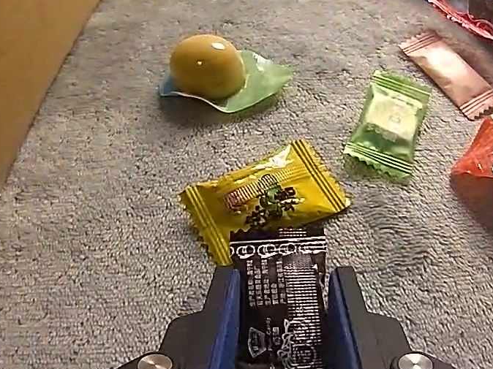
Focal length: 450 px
Operator: Stitching this image onto the left end of a panorama, would the green packet at pixel (388, 125) sit nearer the stitch line than the far edge?
Robot: yes
Operator: If you widened the canvas to add room next to the green packet at pixel (388, 125) on the side away from the yellow candy packet at pixel (264, 198), which edge would you extend, left or right?
Robot: right
Operator: Counting pixel rows from the top of the image, which of the yellow jelly cup or the green packet at pixel (388, 125) has the lower row index?
Robot: the yellow jelly cup
Operator: Scanning the photo bottom row first and moving up, which gets encountered later, the yellow candy packet at pixel (264, 198) or the black candy wrapper?
Robot: the yellow candy packet
